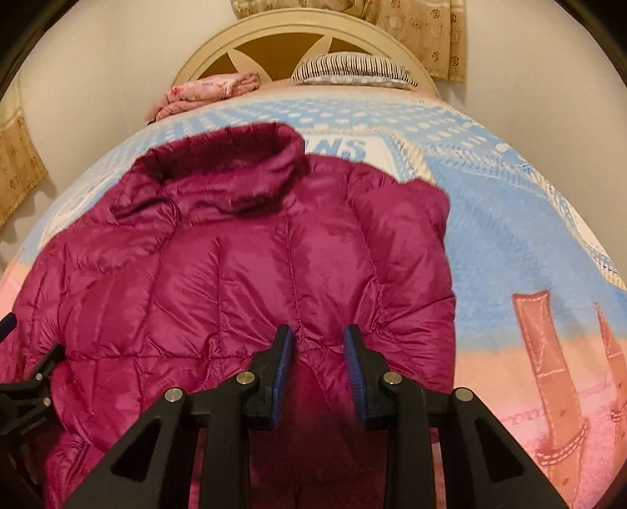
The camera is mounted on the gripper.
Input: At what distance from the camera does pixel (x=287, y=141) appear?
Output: Approximately 8.6 inches.
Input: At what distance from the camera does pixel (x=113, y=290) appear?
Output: Approximately 5.5 inches.
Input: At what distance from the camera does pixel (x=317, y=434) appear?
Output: Approximately 3.5 inches.
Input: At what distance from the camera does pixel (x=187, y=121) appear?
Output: Approximately 25.0 inches.
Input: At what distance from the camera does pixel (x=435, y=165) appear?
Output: Approximately 11.3 inches.
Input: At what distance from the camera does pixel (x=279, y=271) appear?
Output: Approximately 5.8 inches.
